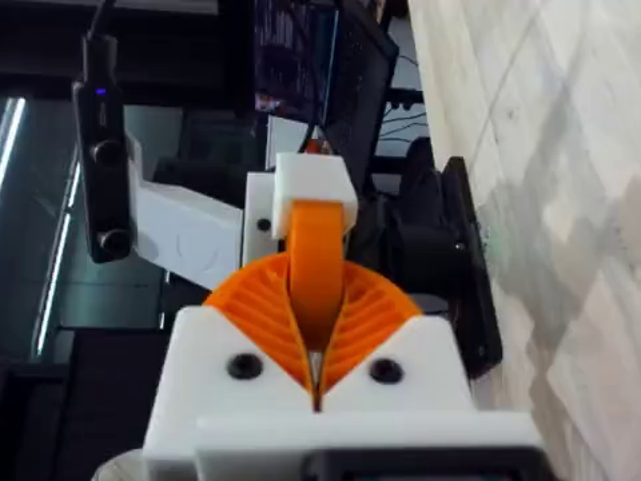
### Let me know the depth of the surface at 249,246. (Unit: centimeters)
27.6 centimeters

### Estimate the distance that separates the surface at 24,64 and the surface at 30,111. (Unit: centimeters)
35.8 centimeters

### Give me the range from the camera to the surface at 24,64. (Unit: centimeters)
294.3 centimeters

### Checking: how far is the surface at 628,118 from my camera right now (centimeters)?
25.3 centimeters

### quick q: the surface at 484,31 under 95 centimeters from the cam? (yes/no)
yes

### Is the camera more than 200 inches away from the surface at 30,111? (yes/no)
no

